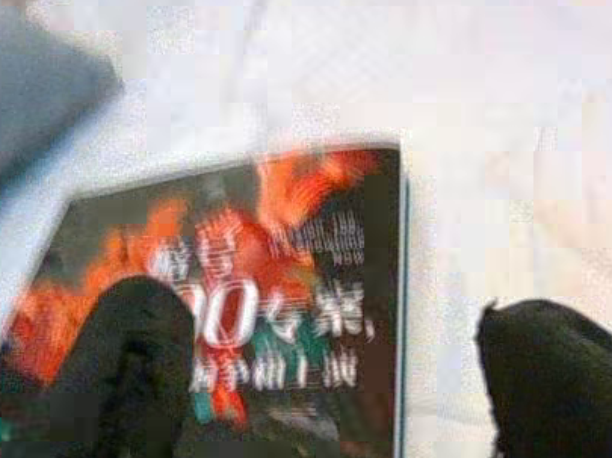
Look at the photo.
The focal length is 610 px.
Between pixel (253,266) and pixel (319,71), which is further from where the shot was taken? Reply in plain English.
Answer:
Between pixel (319,71) and pixel (253,266), the more distant from the lens is pixel (319,71).
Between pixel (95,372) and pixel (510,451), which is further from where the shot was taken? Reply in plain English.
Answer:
Between pixel (510,451) and pixel (95,372), the more distant from the lens is pixel (510,451).
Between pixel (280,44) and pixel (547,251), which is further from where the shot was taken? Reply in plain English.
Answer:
Between pixel (547,251) and pixel (280,44), the more distant from the lens is pixel (280,44).
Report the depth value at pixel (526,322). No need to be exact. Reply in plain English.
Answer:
Looking through the camera, pixel (526,322) is about 90 millimetres away.
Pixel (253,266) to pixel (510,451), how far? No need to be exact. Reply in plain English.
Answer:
The estimated distance from pixel (510,451) to pixel (253,266) is 126 millimetres.
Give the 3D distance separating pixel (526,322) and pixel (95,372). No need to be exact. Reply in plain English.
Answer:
The segment joining pixel (526,322) and pixel (95,372) has a length of 60 millimetres.
